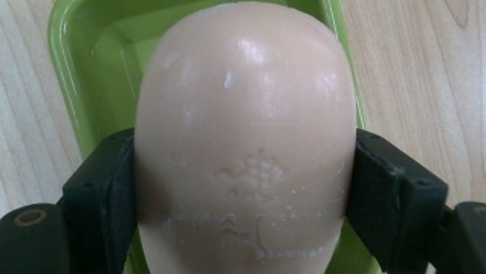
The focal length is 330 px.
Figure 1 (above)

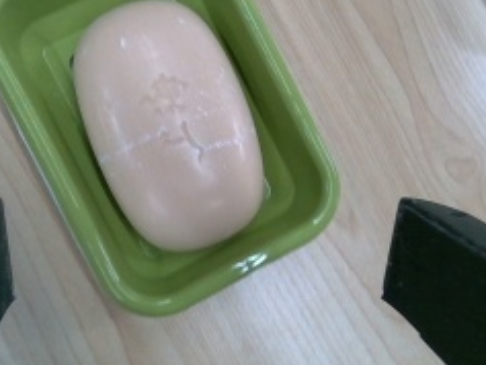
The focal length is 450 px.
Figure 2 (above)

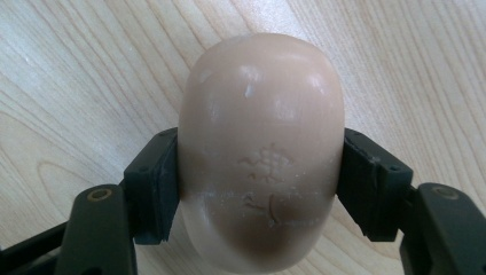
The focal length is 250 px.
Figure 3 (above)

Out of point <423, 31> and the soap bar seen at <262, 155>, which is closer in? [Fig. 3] the soap bar seen at <262, 155>
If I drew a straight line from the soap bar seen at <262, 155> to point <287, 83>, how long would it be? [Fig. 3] approximately 2.2 cm
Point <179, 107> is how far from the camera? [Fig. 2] approximately 14.9 cm
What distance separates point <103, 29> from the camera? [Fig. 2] approximately 15.0 cm
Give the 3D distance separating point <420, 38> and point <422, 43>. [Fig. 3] approximately 0.2 cm
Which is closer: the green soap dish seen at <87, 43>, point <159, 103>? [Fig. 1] point <159, 103>
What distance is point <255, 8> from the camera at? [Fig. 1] approximately 8.0 cm
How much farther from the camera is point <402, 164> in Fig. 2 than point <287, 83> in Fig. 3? 14.0 cm
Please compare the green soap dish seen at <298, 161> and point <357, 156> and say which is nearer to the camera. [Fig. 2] the green soap dish seen at <298, 161>
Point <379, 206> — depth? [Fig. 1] approximately 8.0 cm
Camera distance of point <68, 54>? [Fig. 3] approximately 10.1 cm
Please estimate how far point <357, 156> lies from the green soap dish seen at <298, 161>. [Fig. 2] approximately 4.4 cm
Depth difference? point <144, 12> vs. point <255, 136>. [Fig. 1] approximately 5.2 cm
